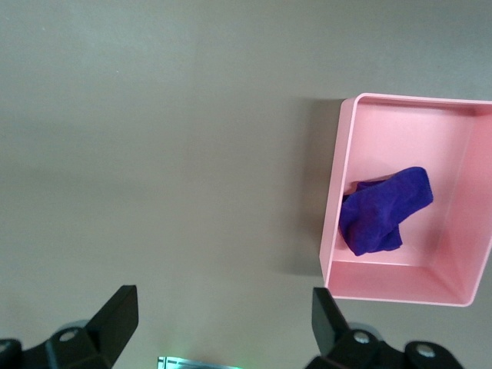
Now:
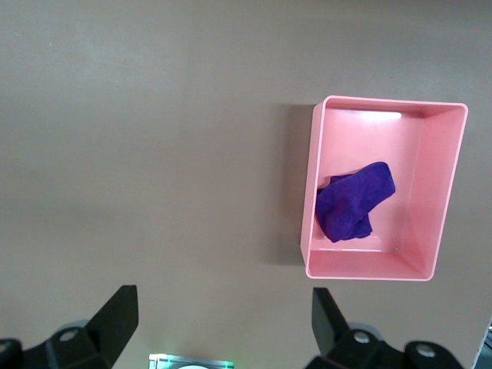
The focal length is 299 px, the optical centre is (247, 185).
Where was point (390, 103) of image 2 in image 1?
[435, 101]
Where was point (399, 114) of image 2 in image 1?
[444, 112]
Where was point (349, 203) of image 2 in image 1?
[378, 214]
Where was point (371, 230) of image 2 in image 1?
[401, 242]
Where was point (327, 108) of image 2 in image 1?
[359, 105]
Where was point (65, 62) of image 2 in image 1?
[61, 49]
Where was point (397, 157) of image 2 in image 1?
[438, 161]
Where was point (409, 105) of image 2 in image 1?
[457, 104]
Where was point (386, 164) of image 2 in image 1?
[424, 169]
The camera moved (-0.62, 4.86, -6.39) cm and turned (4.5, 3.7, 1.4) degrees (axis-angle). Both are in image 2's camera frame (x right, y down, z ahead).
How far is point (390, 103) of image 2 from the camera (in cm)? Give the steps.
In image 1: (435, 101)
Lens distortion: small
Without the rotation = (435, 101) rotated by (-4.5, -3.7, -1.4) degrees = (404, 124)
Shift in y = 124 - 103 = 21 px
Pixels from centre = 124 - 185 = -61 px
Depth = (focal length * move down - pixels from centre * move ahead) / shift = (299 * 4.86 - (-61) * (-6.39)) / 21 = (1453.14 - 389.79) / 21 = 1063.35 / 21 = 50.6 cm
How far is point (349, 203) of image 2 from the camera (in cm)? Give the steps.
In image 1: (378, 214)
Lens distortion: small
Without the rotation = (378, 214) rotated by (-4.5, -3.7, -1.4) degrees = (358, 234)
Shift in y = 234 - 203 = 31 px
Pixels from centre = 234 - 185 = 49 px
Depth = (focal length * move down - pixels from centre * move ahead) / shift = (299 * 4.86 - 49 * (-6.39)) / 31 = (1453.14 - (-313.11)) / 31 = 1766.25 / 31 = 57.0 cm
